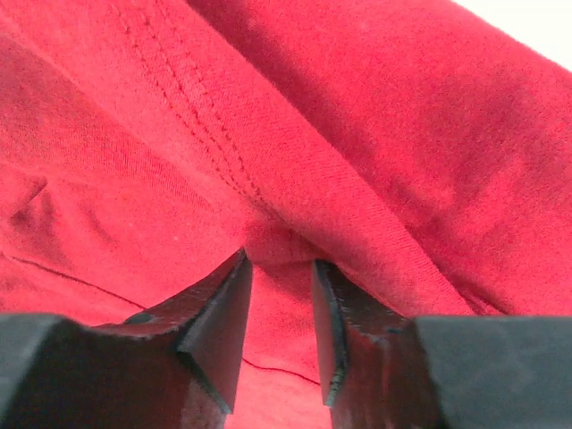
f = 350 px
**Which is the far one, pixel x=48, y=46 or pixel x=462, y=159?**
Pixel x=462, y=159.

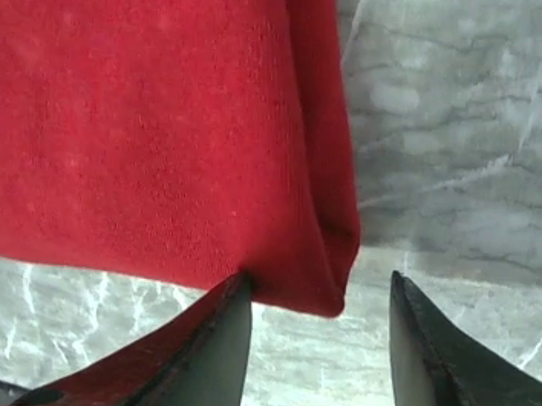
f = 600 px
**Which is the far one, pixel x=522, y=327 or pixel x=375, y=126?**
Pixel x=522, y=327.

